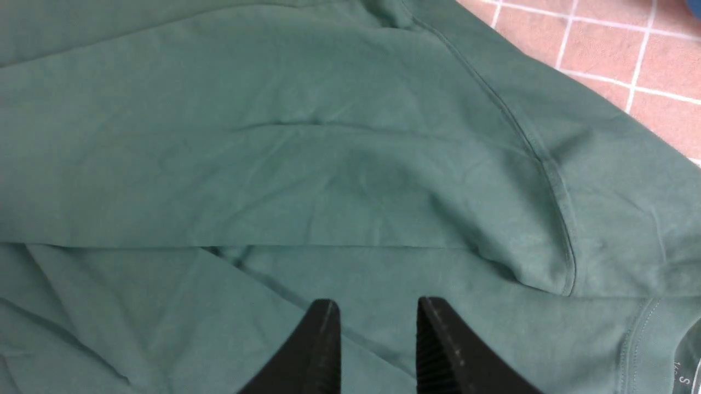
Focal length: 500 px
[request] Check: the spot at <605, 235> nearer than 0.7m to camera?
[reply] Yes.
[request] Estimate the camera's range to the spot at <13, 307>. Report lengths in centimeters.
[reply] About 35.3cm.
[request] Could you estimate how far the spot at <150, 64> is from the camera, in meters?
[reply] About 0.373m.
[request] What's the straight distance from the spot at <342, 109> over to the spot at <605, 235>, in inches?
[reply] About 7.3in.
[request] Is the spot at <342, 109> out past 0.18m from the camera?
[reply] Yes.
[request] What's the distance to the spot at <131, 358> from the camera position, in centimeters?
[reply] About 32.9cm.
